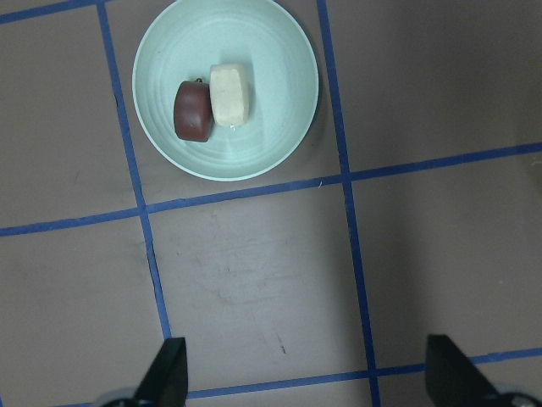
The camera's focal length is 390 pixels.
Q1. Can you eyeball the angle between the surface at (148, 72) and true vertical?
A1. ~42°

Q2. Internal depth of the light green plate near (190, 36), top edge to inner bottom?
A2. ~0.02 metres

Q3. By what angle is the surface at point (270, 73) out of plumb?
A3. ~89°

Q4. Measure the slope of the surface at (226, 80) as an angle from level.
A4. ~5°

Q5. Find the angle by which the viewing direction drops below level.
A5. ~81°

